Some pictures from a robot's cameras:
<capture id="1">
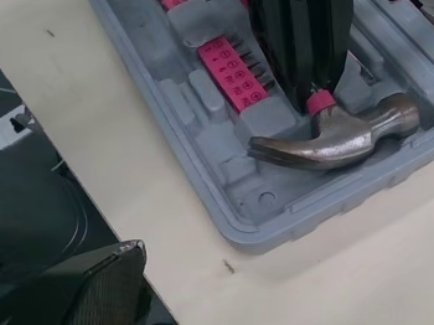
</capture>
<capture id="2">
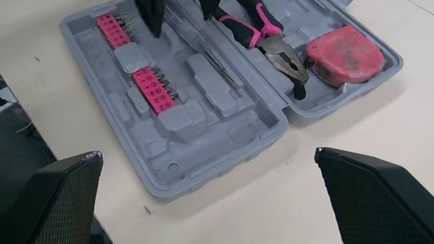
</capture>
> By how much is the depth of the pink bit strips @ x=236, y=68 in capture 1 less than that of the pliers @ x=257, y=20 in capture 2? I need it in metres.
0.060 metres
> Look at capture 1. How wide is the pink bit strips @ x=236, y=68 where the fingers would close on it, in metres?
0.018 metres
